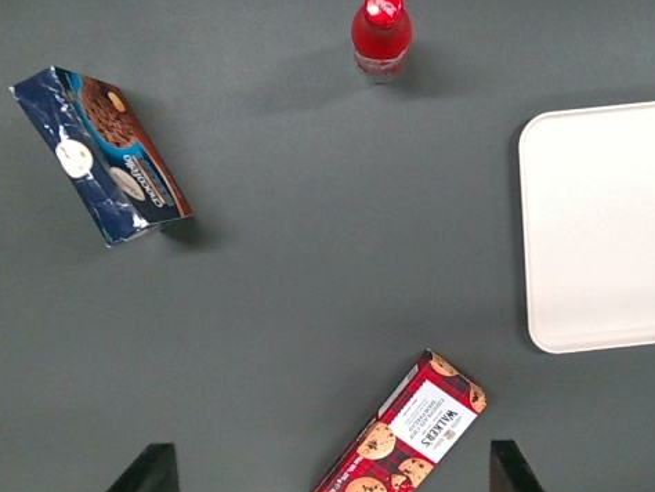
From the lens, pixel (x=492, y=301) is about 53.3 centimeters away.
In this image, the depth of pixel (x=383, y=18) is roughly 36.1 centimeters.
Taking depth into account, pixel (x=123, y=318) and pixel (x=423, y=329) are 30.6 centimeters apart.
The camera is separated from pixel (x=123, y=318) by 55.8 centimeters.
